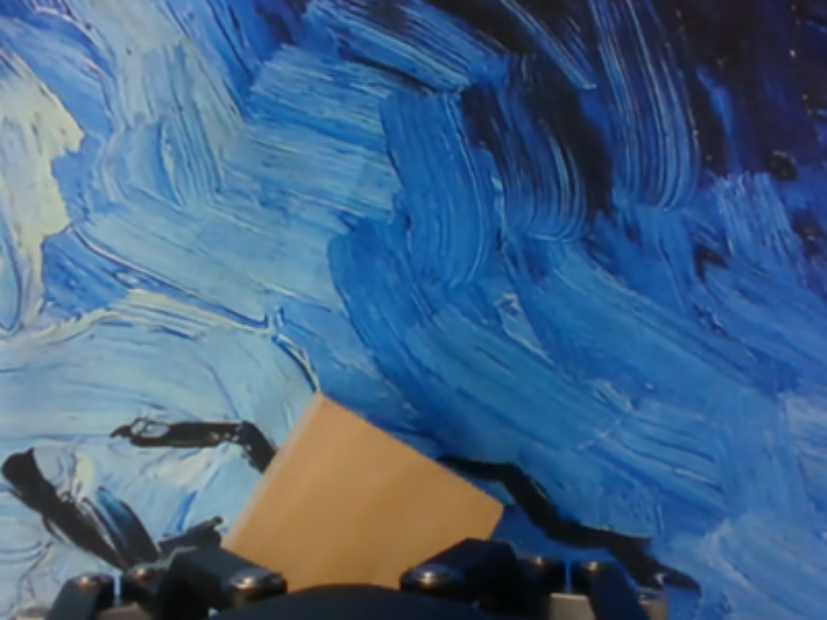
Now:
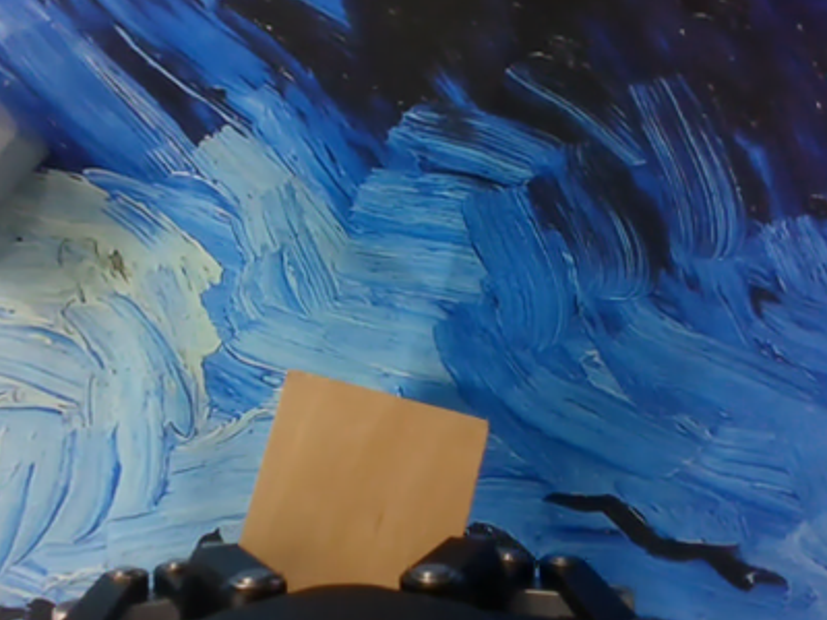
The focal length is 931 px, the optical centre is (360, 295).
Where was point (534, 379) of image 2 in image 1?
[441, 318]
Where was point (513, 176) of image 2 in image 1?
[446, 81]
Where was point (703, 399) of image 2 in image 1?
[629, 365]
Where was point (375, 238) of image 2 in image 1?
[274, 127]
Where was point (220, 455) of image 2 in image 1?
[49, 359]
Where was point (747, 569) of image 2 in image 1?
[657, 568]
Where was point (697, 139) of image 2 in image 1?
[657, 69]
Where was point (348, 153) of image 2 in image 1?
[255, 22]
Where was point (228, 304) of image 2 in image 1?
[85, 179]
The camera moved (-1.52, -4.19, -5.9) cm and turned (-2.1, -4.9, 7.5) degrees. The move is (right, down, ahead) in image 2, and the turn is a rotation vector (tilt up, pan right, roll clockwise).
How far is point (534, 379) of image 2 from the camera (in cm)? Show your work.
Match in image 1: (441, 318)
Lens distortion: small
With the camera's turn undone = (441, 318) rotated by (2.1, 4.9, -7.5) degrees = (522, 268)
Parallax in y = 268 - 379 = -111 px
Pixels from centre = 268 - 295 = -27 px
Depth = (focal length * move down - pixels from centre * move ahead) / parallax = (931 * (-4.19) - (-27) * (-5.9)) / (-111) = (-3900.89 - 159.3) / (-111) = -4060.19 / (-111) = 36.6 cm
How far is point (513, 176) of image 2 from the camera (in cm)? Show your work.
Match in image 1: (446, 81)
Lens distortion: small
With the camera's turn undone = (446, 81) rotated by (2.1, 4.9, -7.5) degrees = (496, 28)
Parallax in y = 28 - 176 = -148 px
Pixels from centre = 28 - 295 = -267 px
Depth = (focal length * move down - pixels from centre * move ahead) / parallax = (931 * (-4.19) - (-267) * (-5.9)) / (-148) = (-3900.89 - 1575.3) / (-148) = -5476.19 / (-148) = 37.0 cm
